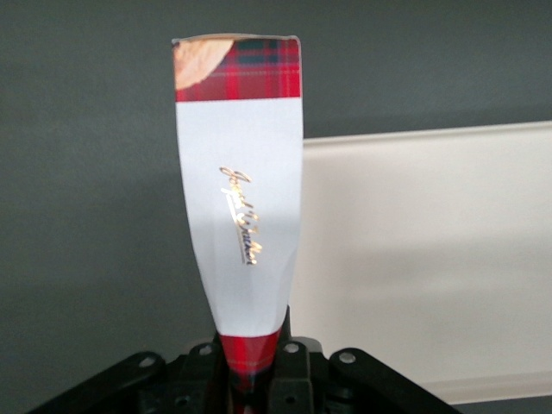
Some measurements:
**Question:** Find the distance between the box at <242, 197> and the tray at <413, 260>. Report lengths in cm.
**Answer:** 25.7 centimetres

**Question:** Find the distance between the point at <527, 349> and the point at <498, 301>. Report lengths in cm.
**Answer:** 6.1 centimetres

**Question:** Find the distance between the point at <486, 97> and the point at <114, 316>. Report lengths in cm.
**Answer:** 40.8 centimetres

**Question:** Find the distance between the point at <55, 341> and the point at <80, 148>. Report lengths in cm.
**Answer:** 18.4 centimetres

**Question:** What distance separates the tray at <413, 260> from the camera? Report lengths in cm.
**Answer:** 31.6 centimetres

**Question:** Checking: how far is the point at <486, 97> from my camera right now? Report lengths in cm.
**Answer:** 31.5 centimetres

